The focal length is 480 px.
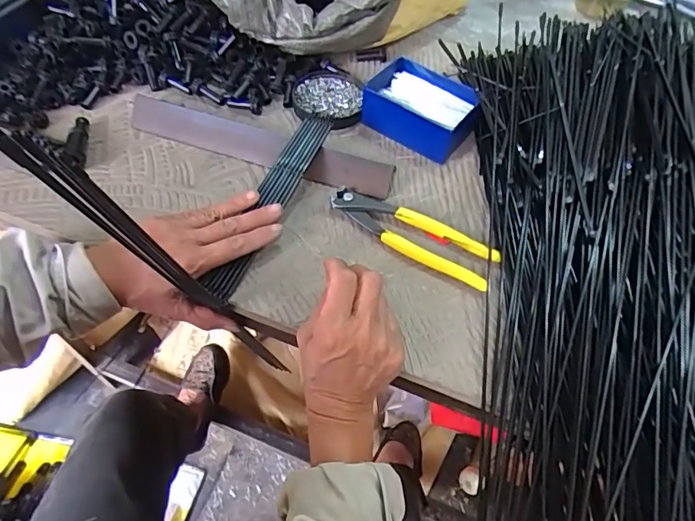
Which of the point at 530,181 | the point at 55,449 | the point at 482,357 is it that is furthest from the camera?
the point at 55,449

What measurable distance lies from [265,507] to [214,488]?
0.122 m

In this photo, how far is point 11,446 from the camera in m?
1.091

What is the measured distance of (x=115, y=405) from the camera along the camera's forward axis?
21.64 inches

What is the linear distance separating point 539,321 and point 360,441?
16.7 centimetres

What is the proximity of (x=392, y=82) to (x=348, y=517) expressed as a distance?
442 millimetres

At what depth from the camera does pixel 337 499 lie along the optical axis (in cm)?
31.7

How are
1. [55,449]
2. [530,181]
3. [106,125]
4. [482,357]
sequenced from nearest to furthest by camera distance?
[482,357] < [530,181] < [106,125] < [55,449]

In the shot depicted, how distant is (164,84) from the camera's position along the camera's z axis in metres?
0.560

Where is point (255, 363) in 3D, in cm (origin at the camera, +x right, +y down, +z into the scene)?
(-20.6, 22.9, 106.4)

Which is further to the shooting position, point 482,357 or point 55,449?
point 55,449

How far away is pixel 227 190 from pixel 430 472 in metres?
0.849

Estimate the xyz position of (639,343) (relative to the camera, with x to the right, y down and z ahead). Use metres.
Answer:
(0.209, 0.060, 0.344)

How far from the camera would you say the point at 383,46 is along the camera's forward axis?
611 millimetres

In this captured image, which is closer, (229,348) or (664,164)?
(664,164)

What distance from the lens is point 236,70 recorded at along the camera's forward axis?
56.3 cm

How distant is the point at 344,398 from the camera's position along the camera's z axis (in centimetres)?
35.3

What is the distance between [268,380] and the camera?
105.8 cm

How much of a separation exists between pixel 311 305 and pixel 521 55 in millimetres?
381

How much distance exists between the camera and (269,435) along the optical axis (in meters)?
0.984

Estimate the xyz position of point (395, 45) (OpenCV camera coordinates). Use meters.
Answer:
(0.063, -0.285, 0.639)

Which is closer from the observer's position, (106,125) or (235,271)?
(235,271)

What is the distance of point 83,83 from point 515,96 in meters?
0.475
